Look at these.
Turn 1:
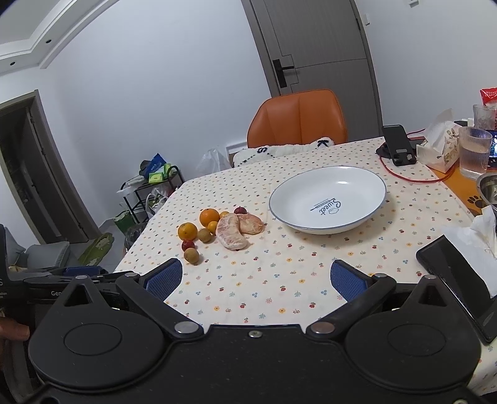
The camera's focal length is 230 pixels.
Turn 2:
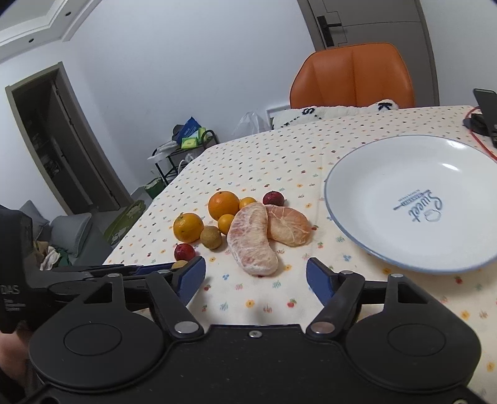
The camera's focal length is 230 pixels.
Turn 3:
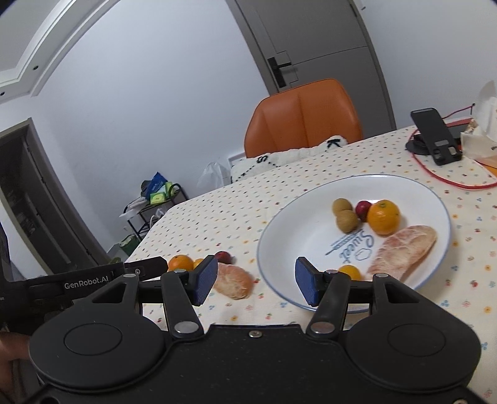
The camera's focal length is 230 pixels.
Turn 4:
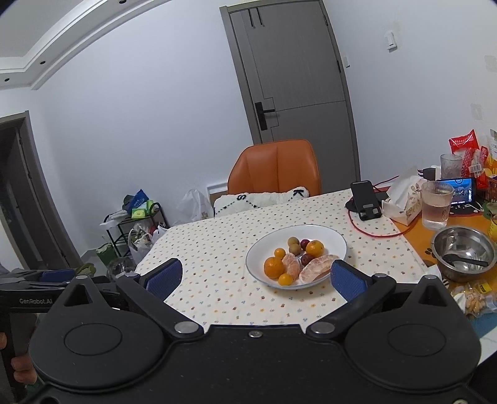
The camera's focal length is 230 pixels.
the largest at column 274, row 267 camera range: 42.9 cm
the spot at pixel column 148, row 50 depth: 158.0 cm
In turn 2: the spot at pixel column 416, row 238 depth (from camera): 16.8 cm
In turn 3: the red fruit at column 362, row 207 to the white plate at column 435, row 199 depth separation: 6.6 cm
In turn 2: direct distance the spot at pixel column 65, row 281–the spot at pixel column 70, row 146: 315.2 cm
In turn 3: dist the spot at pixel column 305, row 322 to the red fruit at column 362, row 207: 14.7 cm
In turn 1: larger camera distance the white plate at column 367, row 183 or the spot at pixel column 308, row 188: the spot at pixel column 308, row 188
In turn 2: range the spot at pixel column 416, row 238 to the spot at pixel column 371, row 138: 23.8 cm
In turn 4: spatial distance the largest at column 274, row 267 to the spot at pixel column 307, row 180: 60.5 cm
